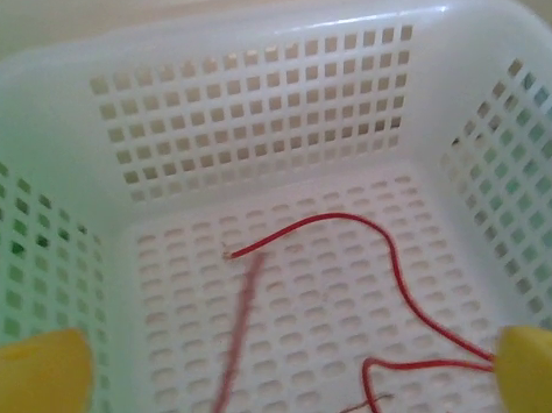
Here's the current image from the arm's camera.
[INFO] farther from viewpoint the surface at (356, 8) vs the surface at (338, 136): The surface at (338, 136).
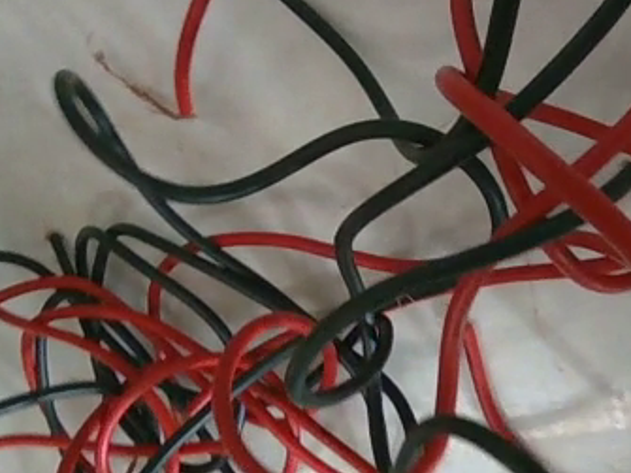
[INFO] farther from viewpoint the surface at (347, 247) vs the surface at (356, 430): The surface at (356, 430).
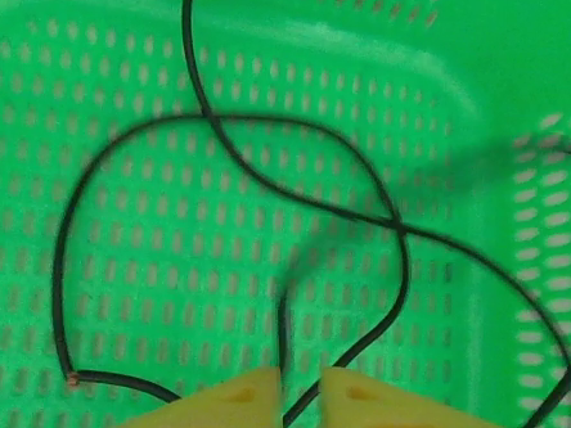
[INFO] farther from viewpoint the surface at (309, 48) vs the surface at (31, 153): The surface at (309, 48).
